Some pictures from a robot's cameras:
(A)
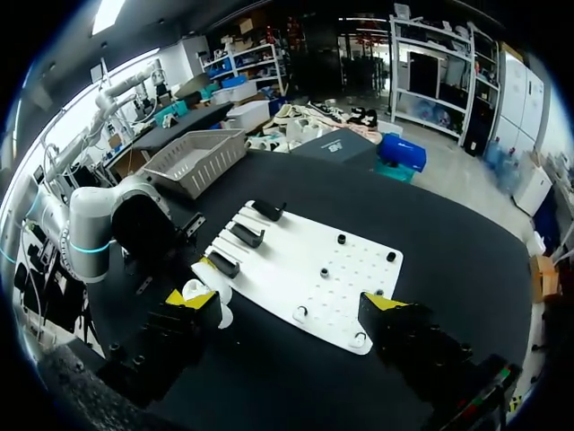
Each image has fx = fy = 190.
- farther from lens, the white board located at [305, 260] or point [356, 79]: point [356, 79]
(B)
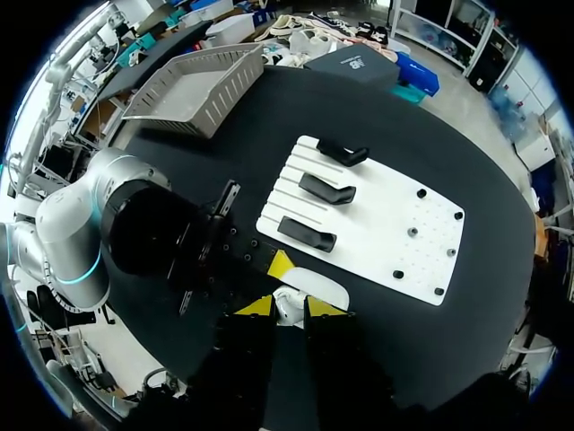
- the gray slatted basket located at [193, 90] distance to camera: 0.352 metres
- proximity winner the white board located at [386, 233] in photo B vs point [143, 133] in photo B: the white board located at [386, 233] in photo B
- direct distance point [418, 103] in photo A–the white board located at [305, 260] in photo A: 3.107 metres
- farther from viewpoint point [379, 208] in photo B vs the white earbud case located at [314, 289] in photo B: point [379, 208] in photo B
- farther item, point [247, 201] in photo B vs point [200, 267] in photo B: point [247, 201] in photo B
